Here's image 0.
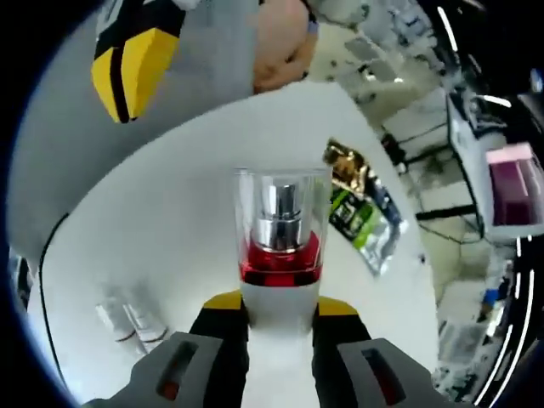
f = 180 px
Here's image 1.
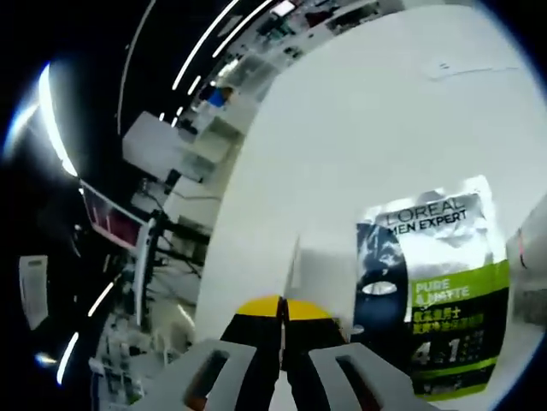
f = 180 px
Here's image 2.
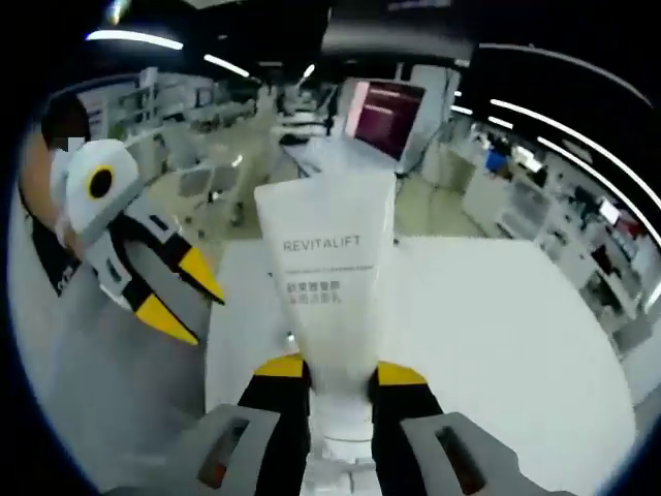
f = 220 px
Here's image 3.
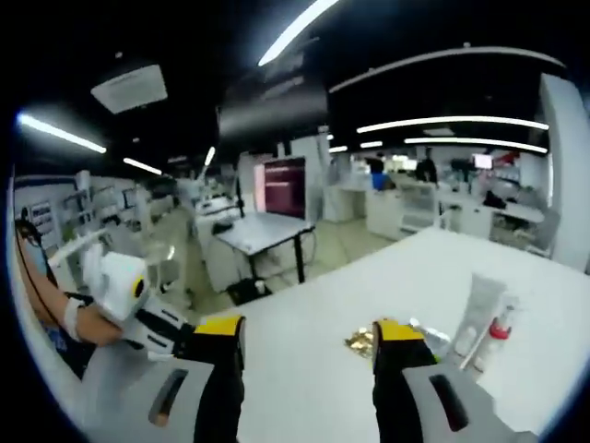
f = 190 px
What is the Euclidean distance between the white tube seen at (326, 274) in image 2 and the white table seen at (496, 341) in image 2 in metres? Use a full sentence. The white tube seen at (326, 274) in image 2 and the white table seen at (496, 341) in image 2 are 0.406 metres apart.
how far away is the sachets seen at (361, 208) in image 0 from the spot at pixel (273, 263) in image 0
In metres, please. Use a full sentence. The estimated distance from the sachets seen at (361, 208) in image 0 to the spot at pixel (273, 263) in image 0 is 0.180 metres.
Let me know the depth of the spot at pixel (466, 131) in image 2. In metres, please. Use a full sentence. The picture puts the spot at pixel (466, 131) in image 2 at a depth of 3.427 metres.
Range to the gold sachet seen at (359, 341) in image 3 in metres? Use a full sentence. The gold sachet seen at (359, 341) in image 3 sits 0.332 metres from the camera.
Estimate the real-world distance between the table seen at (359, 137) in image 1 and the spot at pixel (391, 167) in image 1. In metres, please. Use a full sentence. Measured in 3D, the distance from the table seen at (359, 137) in image 1 to the spot at pixel (391, 167) in image 1 is 0.062 metres.
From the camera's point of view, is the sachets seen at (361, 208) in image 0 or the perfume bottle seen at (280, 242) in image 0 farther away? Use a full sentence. In terms of distance to the camera, between the perfume bottle seen at (280, 242) in image 0 and the sachets seen at (361, 208) in image 0 the larger belongs to the sachets.
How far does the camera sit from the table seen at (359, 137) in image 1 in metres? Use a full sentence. The camera is separated from the table seen at (359, 137) in image 1 by 0.182 metres.
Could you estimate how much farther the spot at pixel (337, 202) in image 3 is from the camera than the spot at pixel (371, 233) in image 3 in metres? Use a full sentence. Measured from the camera, the spot at pixel (337, 202) in image 3 sits behind the spot at pixel (371, 233) in image 3 by 0.468 metres.
